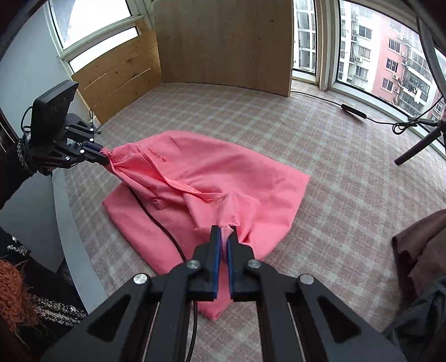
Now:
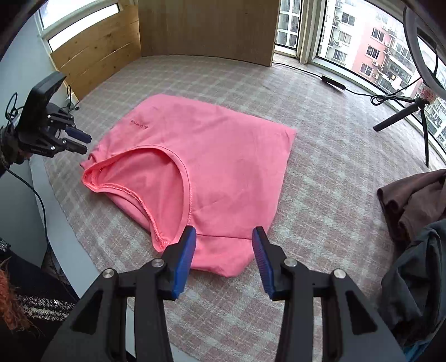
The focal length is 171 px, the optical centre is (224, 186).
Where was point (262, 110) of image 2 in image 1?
[277, 150]
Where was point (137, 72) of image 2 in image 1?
[157, 101]
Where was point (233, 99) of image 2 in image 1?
[247, 138]
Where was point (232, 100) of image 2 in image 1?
[246, 139]
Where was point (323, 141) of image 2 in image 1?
[339, 186]
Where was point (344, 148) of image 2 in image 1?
[360, 192]
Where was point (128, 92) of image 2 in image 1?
[147, 123]
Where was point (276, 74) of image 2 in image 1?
[294, 105]
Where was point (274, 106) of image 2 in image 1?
[290, 145]
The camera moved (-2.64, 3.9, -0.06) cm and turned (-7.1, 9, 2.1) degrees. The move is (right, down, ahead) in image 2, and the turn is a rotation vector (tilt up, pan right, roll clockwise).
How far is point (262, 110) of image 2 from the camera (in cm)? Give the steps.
In image 1: (277, 150)
Lens distortion: too large to triangulate
Depth ≈ 28.4 cm
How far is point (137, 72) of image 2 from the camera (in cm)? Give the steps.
In image 1: (157, 101)
Lens distortion: too large to triangulate
Depth ≈ 42.7 cm
